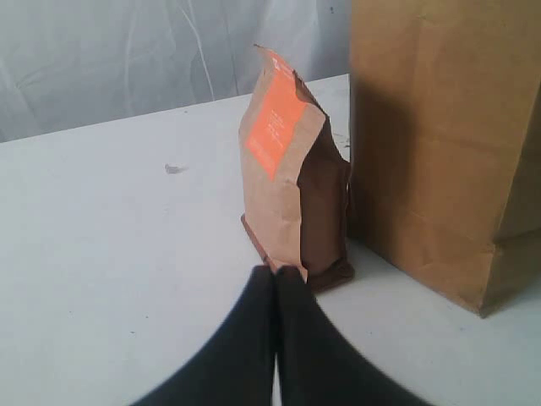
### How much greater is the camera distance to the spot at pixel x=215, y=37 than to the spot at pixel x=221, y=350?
Around 26.9 inches, I think.

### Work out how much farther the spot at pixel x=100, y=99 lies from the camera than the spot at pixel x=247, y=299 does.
The spot at pixel x=100, y=99 sits 26.6 inches further back.

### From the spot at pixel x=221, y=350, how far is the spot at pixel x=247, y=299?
I'd say 0.8 inches.

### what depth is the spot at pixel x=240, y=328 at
3.3 inches.

